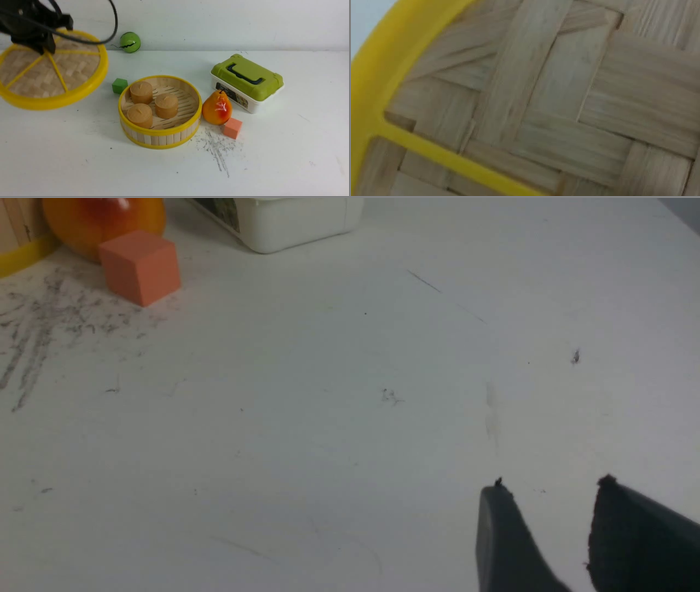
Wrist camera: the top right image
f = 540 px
How far away does the point at (602, 101) sit from the point where this was shot? No need to be exact.
Answer: 0.13 m
camera to the point at (517, 90) distance pls
No need to be exact.
Answer: 0.13 m
depth of the lid located at (583, 125)
No need to be exact.
Answer: 0.13 m
Estimate the camera's range to the point at (448, 85). No need to be exact.
Answer: 0.14 m
How far away does the point at (489, 55) sit from the point where this was shot? No need to be exact.
Answer: 0.14 m
How far from the camera would you say the point at (594, 17) is? No need to be exact.
Answer: 0.14 m
The point at (448, 85) is how far from the lid located at (583, 125)? No need to be exact.
Answer: 0.04 m
Please tell me the depth of the point at (408, 6) as seen from the camera. No need to be exact.
Answer: 0.14 m
